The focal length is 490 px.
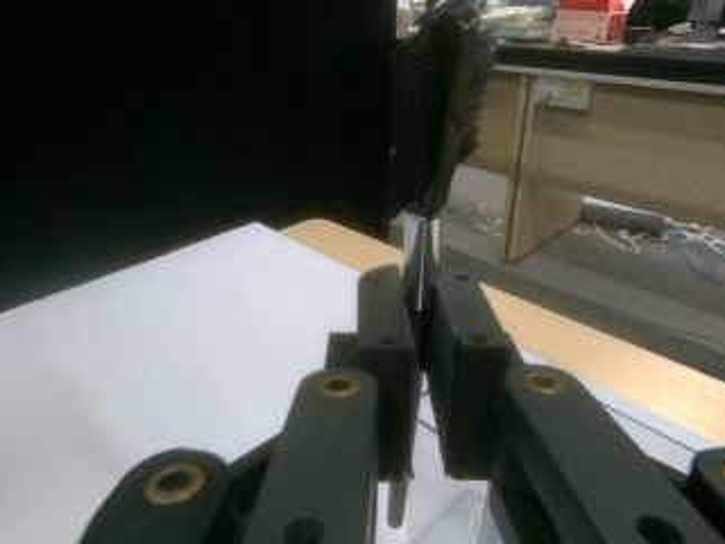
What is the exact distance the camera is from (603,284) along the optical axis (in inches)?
70.14

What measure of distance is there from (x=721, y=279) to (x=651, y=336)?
1.706 feet

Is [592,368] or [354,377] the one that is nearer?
[354,377]

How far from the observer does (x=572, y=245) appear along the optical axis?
80.01 inches

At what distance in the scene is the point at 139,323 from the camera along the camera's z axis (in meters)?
0.438

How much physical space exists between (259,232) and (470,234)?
1675 mm

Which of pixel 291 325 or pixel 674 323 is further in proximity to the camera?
pixel 674 323

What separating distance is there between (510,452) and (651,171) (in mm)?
1632

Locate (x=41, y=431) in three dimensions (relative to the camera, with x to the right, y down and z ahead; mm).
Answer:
(-215, 107, 330)

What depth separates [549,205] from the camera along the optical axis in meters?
1.918

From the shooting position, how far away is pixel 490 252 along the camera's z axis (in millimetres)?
2005

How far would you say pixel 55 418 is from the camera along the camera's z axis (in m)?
0.341

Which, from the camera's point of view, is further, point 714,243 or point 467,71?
point 714,243

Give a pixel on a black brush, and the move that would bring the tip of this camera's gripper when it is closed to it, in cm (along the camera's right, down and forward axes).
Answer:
(438, 103), offset (0.2, -3.5, -3.0)

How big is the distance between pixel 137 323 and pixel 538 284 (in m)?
1.601

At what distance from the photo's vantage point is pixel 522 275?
1.853 m

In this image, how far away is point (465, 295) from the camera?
0.306 ft

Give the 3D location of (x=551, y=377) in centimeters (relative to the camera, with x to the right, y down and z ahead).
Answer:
(2.8, 1.5, 7.1)
